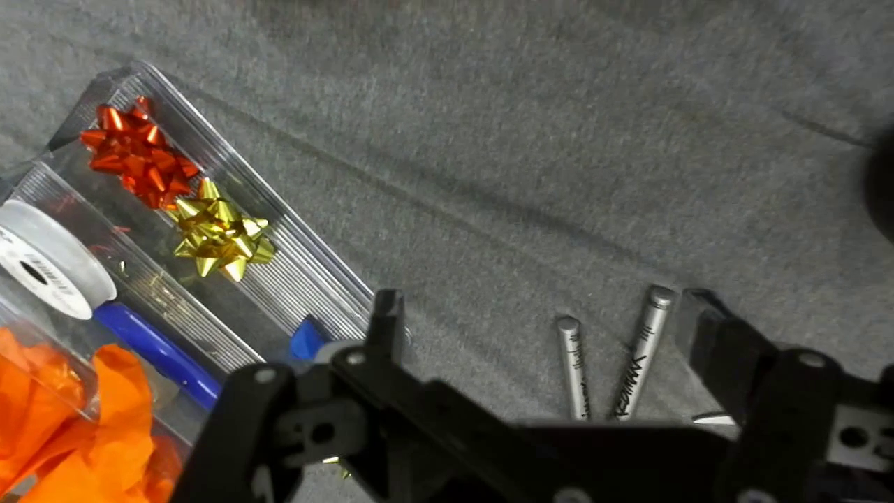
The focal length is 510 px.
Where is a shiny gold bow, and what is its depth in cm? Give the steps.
Pixel: (222, 230)
Endpoints: (173, 206), (255, 264)
Span in the image = sqrt((255 - 173)^2 + (264 - 206)^2) = 100 px
Actual span ≈ 6.5 cm
Depth = focal length * actual span / span in the image = 510 * 6.5 / 100 = 33.1 cm
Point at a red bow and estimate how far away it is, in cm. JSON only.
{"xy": [140, 154], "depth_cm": 31.6}
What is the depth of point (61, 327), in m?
0.36
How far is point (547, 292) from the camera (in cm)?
34.1
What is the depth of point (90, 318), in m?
0.35
